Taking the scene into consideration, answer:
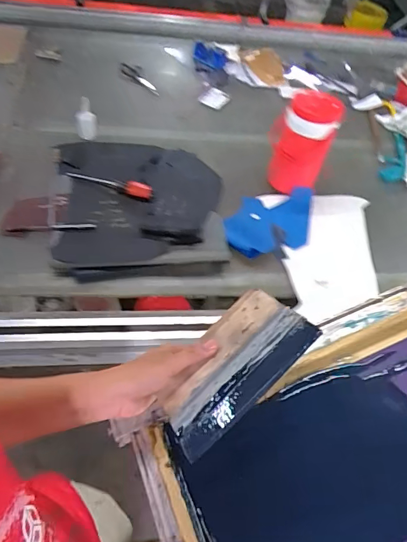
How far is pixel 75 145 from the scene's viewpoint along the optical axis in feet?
3.63

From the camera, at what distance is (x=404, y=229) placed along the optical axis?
1.14 meters

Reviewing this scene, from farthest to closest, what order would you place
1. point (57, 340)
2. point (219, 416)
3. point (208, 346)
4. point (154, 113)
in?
point (154, 113)
point (57, 340)
point (208, 346)
point (219, 416)

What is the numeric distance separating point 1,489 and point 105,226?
2.440 feet

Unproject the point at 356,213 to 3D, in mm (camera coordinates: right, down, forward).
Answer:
(409, -153, 1136)

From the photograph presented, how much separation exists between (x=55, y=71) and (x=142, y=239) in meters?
0.74

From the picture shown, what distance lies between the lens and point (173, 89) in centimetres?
133.5

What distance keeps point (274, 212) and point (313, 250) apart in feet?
0.50

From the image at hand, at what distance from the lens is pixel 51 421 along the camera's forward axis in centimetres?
47.0

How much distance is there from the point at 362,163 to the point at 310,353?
2.794ft

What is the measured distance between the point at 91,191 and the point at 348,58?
1.28 metres

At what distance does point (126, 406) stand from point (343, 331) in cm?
29.8

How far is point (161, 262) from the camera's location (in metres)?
0.93

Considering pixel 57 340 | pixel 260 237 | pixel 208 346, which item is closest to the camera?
pixel 208 346

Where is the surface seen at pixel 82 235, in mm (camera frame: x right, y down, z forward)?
(-272, -79, 957)

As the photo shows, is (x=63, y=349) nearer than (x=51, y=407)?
No

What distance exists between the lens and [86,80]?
1343 mm

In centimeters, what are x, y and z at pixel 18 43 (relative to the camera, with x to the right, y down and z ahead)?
(-53.5, -65.9, 123.1)

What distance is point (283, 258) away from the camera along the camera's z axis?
1009 millimetres

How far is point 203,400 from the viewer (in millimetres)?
453

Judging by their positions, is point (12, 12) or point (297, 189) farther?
point (12, 12)

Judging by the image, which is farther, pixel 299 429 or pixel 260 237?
pixel 260 237

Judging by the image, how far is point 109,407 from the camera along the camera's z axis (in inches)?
18.74
